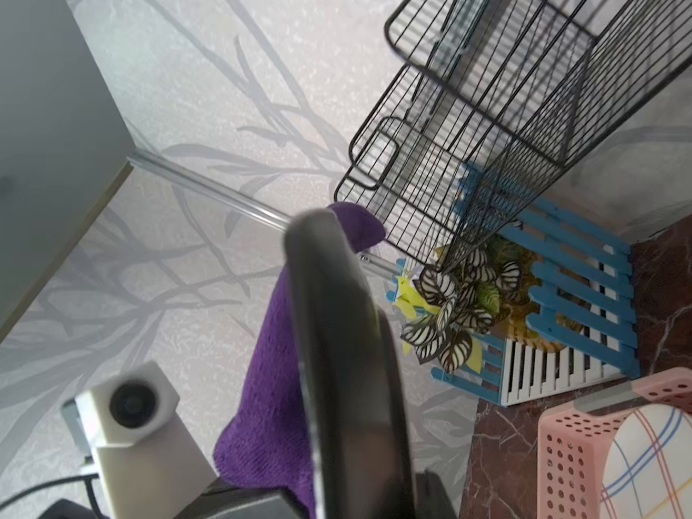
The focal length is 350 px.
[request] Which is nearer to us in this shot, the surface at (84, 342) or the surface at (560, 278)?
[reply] The surface at (560, 278).
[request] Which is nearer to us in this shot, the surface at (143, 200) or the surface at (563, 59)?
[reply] The surface at (563, 59).
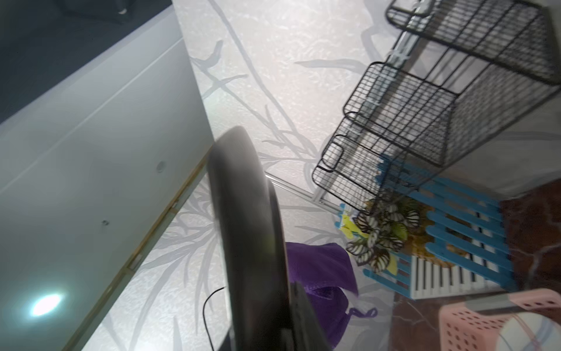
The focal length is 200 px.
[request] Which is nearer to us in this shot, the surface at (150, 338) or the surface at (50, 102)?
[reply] The surface at (150, 338).
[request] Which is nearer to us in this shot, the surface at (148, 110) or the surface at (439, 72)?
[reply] The surface at (439, 72).
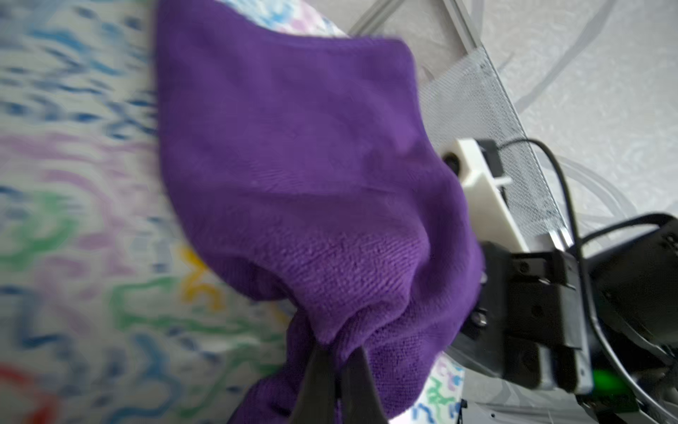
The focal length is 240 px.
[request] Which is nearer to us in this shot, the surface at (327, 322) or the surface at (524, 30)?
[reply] The surface at (327, 322).
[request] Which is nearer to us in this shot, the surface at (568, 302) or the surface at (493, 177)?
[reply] The surface at (568, 302).
